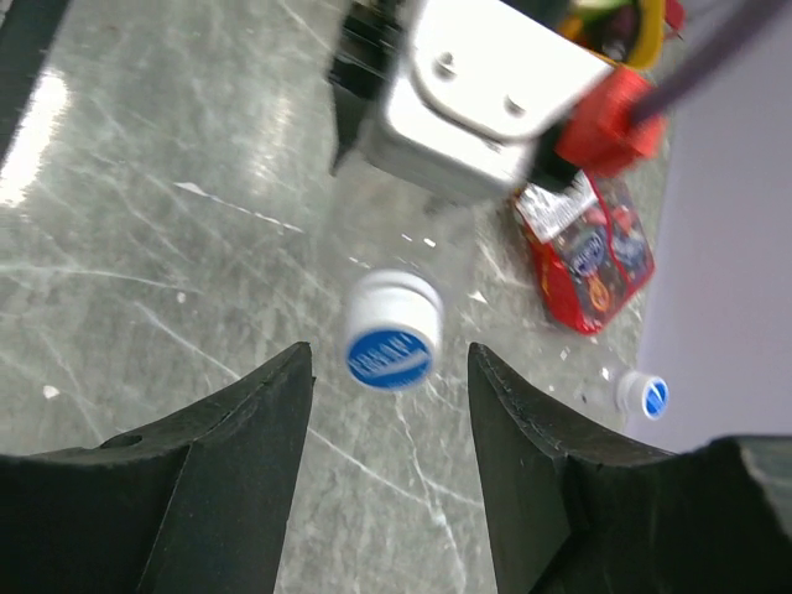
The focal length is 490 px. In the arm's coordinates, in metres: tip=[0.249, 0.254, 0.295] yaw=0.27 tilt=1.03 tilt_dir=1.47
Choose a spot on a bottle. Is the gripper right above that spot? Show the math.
Bottle: pixel (400, 241)
Spot straight below the gripper: (387, 354)
Error right in the image ≈ 0.009 m
Error up in the image ≈ 0.037 m
Image right, in the arm's axes = (cos(yaw), sin(yaw)) = (cos(0.27), sin(0.27)) = (0.964, 0.267)
Image up, in the arm's axes = (-sin(yaw), cos(yaw)) = (-0.267, 0.964)
Move = error right * image right + error up * image up = 0.009 * (0.964, 0.267) + 0.037 * (-0.267, 0.964) = (-0.001, 0.038) m
Goal = tip + move = (0.249, 0.254) + (-0.001, 0.038) = (0.248, 0.292) m
Length of the move = sqrt((-0.001)^2 + 0.038^2) = 0.038 m
Lined up (within 0.02 m)? 0.038 >= 0.02, so no
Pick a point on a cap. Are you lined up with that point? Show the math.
Cap: pixel (394, 308)
Spot straight below the gripper: (387, 354)
Error right in the image ≈ -0.005 m
Error up in the image ≈ 0.014 m
Image right, in the arm's axes = (cos(yaw), sin(yaw)) = (cos(0.27), sin(0.27)) = (0.964, 0.267)
Image up, in the arm's axes = (-sin(yaw), cos(yaw)) = (-0.267, 0.964)
Move = error right * image right + error up * image up = -0.005 * (0.964, 0.267) + 0.014 * (-0.267, 0.964) = (-0.009, 0.012) m
Goal = tip + move = (0.249, 0.254) + (-0.009, 0.012) = (0.240, 0.266) m
Length of the move = sqrt((-0.009)^2 + 0.012^2) = 0.015 m
Lined up (within 0.02 m)? 0.015 < 0.02, so yes
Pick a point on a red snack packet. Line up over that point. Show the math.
Red snack packet: pixel (584, 232)
Spot straight below the gripper: (387, 354)
Error right in the image ≈ 0.368 m
Error up in the image ≈ 0.106 m
Image right, in the arm's axes = (cos(yaw), sin(yaw)) = (cos(0.27), sin(0.27)) = (0.964, 0.267)
Image up, in the arm's axes = (-sin(yaw), cos(yaw)) = (-0.267, 0.964)
Move = error right * image right + error up * image up = 0.368 * (0.964, 0.267) + 0.106 * (-0.267, 0.964) = (0.326, 0.200) m
Goal = tip + move = (0.249, 0.254) + (0.326, 0.200) = (0.575, 0.454) m
Length of the move = sqrt(0.326^2 + 0.200^2) = 0.382 m
Lined up before the move (within 0.02 m)? 0.382 >= 0.02, so no
